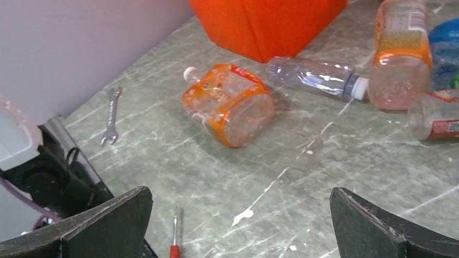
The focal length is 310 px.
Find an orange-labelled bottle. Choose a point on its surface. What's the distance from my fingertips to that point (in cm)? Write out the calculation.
Where the fingertips would meet: pixel (240, 194), depth ≈ 14.9 cm
Orange-labelled bottle: pixel (399, 78), depth ≈ 39.1 cm
Forward = object depth - fingertip depth = 39.1 - 14.9 = 24.2 cm
Right of the fingertips ≈ 19.2 cm
Down from the fingertips ≈ -11.6 cm
Straight-line distance = √(forward² + right² + down²) = √(24.2² + 19.2² + (-11.6)²) = 33.0 cm
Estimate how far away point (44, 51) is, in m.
0.625
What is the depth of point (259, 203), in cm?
43.0
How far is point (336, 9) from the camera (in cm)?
60.2
